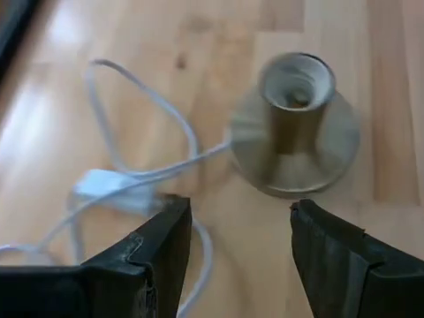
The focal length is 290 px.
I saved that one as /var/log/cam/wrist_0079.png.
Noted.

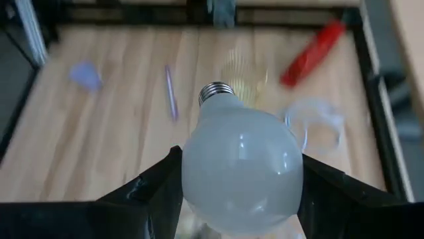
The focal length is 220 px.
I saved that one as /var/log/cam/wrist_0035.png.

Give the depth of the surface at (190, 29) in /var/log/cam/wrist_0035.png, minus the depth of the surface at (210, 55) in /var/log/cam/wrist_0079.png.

242 mm

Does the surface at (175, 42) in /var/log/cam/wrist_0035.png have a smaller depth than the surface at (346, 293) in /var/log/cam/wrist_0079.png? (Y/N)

N

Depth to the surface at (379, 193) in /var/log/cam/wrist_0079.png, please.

~203 mm

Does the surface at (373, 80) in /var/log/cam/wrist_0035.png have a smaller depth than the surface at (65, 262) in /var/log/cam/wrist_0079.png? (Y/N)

N

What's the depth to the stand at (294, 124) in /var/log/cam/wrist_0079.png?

~165 mm

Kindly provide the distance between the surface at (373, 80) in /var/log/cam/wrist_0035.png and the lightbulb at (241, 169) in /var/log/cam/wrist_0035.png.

~481 mm

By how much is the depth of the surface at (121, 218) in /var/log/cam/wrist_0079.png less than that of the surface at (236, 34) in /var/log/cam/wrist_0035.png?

281 mm

